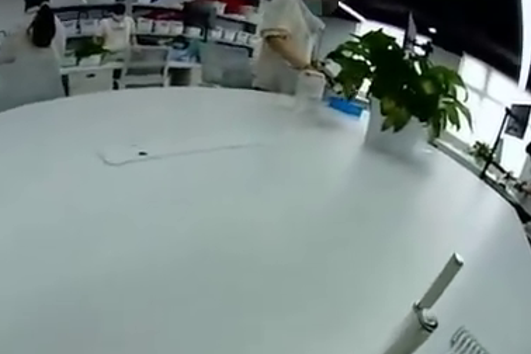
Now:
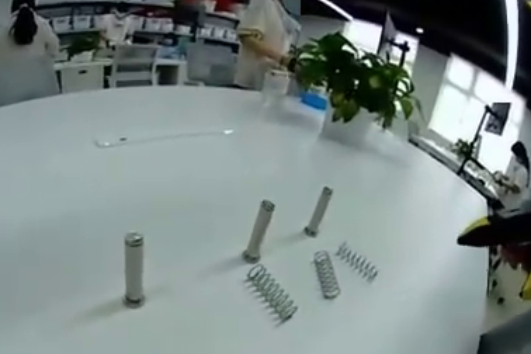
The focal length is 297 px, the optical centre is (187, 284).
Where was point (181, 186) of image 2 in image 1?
[242, 234]
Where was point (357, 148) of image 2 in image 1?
[404, 160]
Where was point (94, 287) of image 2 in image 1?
out of view
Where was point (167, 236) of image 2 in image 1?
[242, 347]
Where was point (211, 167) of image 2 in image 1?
[273, 199]
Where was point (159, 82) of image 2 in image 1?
[171, 84]
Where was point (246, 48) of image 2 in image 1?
[271, 49]
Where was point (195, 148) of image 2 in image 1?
[243, 167]
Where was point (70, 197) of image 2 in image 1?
[71, 258]
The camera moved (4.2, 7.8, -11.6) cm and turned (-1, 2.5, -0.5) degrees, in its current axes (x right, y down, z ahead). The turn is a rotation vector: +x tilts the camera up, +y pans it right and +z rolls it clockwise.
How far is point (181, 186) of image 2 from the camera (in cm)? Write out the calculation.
In image 1: (242, 234)
Lens distortion: small
Without the rotation = (242, 234) rotated by (1, -2.5, 0.5) degrees = (229, 229)
Parallax in x = 229 − 181 = 48 px
Pixels from centre = 229 − 187 = 42 px
Depth = (focal length × move right − pixels from centre × move ahead) ÷ parallax = (297 × 4.2 − 42 × (-11.6)) ÷ 48 = (1247.4 − (-487.2)) ÷ 48 = 1734.6 ÷ 48 = 36.1 cm
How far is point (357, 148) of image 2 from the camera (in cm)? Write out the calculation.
In image 1: (404, 160)
Lens distortion: too large to triangulate
Depth ≈ 70.3 cm
